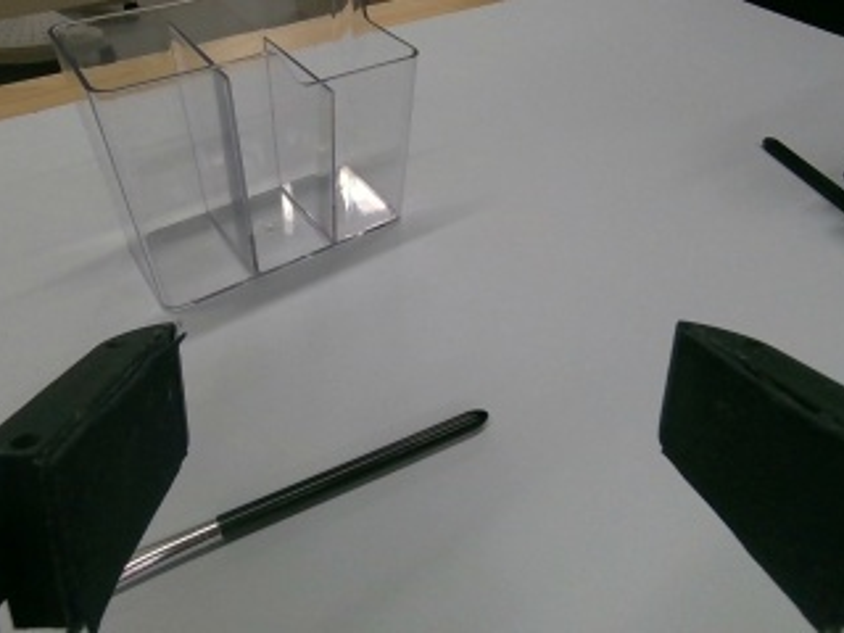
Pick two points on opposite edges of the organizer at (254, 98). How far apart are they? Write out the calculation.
Actual size: about 12.6 cm
Opposite edges: (110, 170), (416, 55)
Apparent size = sqrt((416 - 110)^2 + (170 - 55)^2) = 327 px
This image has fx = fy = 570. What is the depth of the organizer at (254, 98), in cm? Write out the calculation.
Distance = focal length * actual size / apparent size = 570 * 12.6 / 327 = 22.0 cm
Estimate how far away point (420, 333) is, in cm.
24.4
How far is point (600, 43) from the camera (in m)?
0.45
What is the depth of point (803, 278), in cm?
27.4
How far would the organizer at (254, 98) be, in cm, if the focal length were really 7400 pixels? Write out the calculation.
Distance = focal length * actual size / apparent size = 7400 * 12.6 / 327 = 285.1 cm
